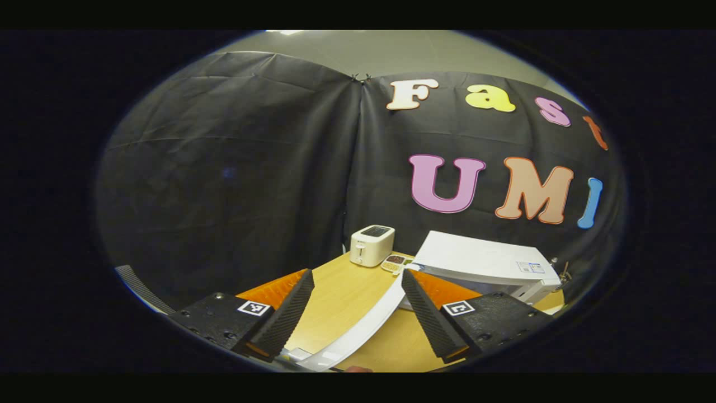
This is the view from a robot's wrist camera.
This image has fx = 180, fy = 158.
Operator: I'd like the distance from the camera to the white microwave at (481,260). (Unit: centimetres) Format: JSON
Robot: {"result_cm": 33.1}
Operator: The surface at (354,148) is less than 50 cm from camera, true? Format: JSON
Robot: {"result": false}
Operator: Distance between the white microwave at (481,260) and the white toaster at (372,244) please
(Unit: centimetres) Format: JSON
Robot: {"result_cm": 38.8}
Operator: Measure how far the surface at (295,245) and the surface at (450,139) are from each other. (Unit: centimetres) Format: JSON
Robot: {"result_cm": 86.1}
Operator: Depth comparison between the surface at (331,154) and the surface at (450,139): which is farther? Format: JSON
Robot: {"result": "surface at (331,154)"}
